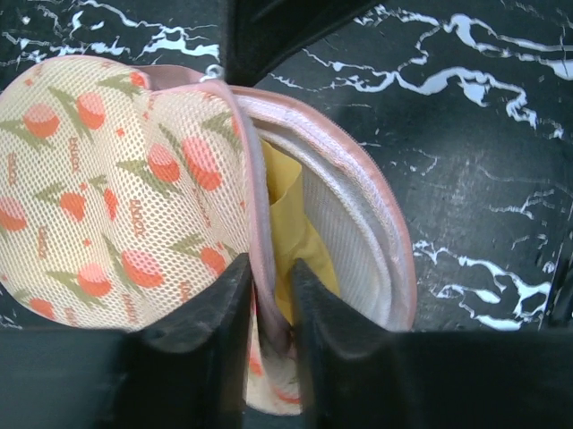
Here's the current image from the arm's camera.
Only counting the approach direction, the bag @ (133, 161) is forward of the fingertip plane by 5 cm.
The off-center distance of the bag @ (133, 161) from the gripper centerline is 6 cm to the left.
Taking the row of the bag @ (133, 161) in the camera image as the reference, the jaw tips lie below it.
